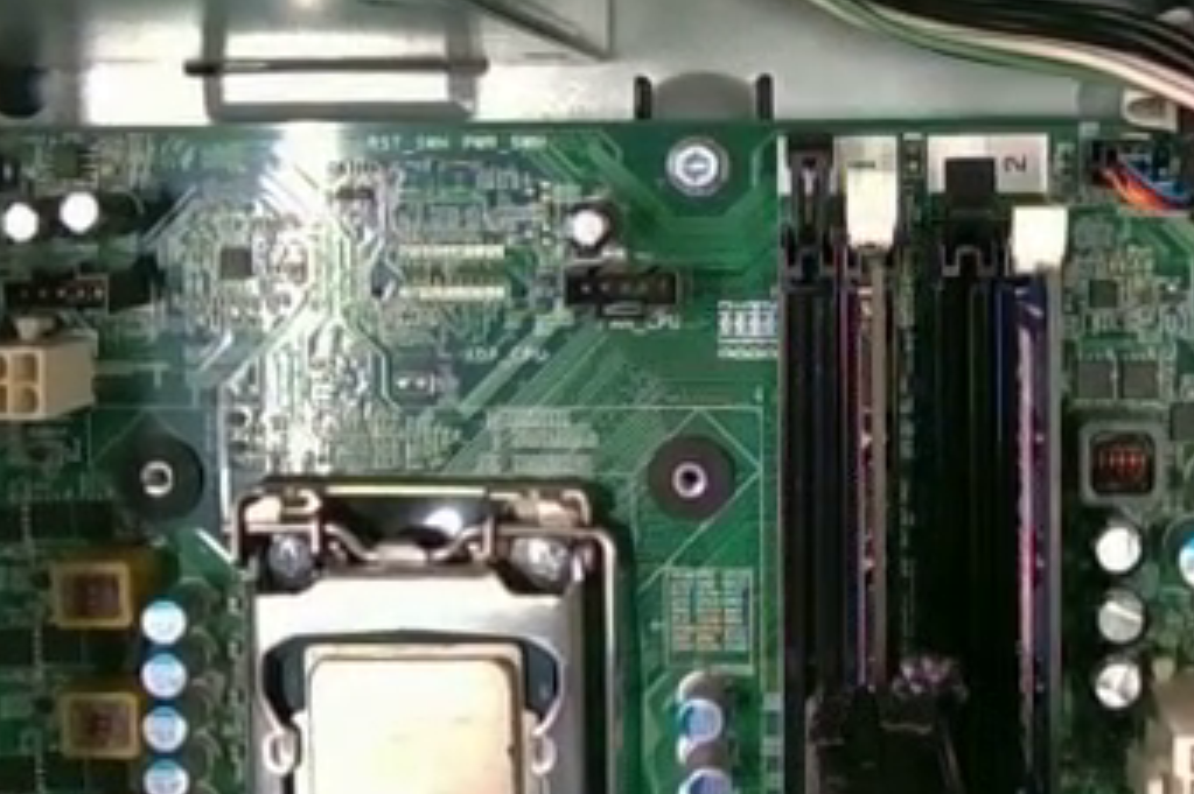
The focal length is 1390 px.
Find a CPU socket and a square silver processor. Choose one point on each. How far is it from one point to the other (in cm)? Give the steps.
CPU socket: at (435, 624), depth ≈ 18.8 cm
Square silver processor: at (414, 729), depth ≈ 18.8 cm
Gap in the image plane ≈ 1.5 cm
Depth gap = 18.8 − 18.8 = 0.0 cm
Straight-line distance = √(gap in the image plane² + depth gap²) = √(1.5² + 0.0²) = 1.5 cm
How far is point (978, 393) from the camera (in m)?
0.18
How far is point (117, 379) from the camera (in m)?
0.19
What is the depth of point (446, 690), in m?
0.19
